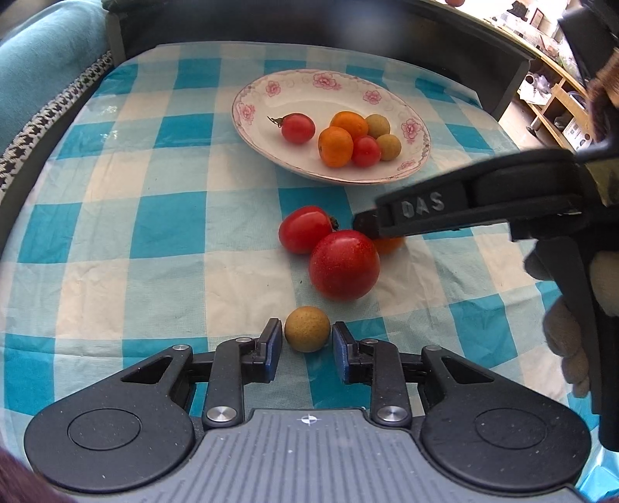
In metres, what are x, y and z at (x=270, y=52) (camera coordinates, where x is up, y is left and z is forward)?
(0.267, 0.049, 0.296)

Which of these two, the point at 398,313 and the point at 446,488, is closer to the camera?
the point at 446,488

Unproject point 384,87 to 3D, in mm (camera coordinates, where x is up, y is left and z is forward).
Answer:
(237, -103, 330)

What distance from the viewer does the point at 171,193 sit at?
0.20 meters

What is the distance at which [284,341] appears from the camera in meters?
0.17

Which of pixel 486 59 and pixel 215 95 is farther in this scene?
pixel 486 59

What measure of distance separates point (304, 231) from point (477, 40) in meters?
0.42

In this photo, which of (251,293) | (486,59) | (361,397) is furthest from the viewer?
(486,59)

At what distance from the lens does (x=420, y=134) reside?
9.53 inches

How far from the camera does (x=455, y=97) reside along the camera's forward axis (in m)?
0.35

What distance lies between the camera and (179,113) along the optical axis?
0.25 meters

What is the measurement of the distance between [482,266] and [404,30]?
0.33 meters

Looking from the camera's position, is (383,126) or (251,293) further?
(383,126)

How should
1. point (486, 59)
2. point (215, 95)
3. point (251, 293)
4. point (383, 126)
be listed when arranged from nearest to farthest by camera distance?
1. point (251, 293)
2. point (383, 126)
3. point (215, 95)
4. point (486, 59)

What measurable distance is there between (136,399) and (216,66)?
0.37m

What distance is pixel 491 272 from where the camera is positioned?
211 mm

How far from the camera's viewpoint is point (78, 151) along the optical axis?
0.20 metres

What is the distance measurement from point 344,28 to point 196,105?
213 millimetres

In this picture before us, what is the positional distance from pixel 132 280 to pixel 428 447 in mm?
184

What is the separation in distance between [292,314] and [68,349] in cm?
14.9

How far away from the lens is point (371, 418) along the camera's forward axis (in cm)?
6.2

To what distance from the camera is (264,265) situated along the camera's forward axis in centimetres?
18.8

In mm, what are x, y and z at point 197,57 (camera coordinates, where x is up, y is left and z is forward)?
(256, 140, 276)
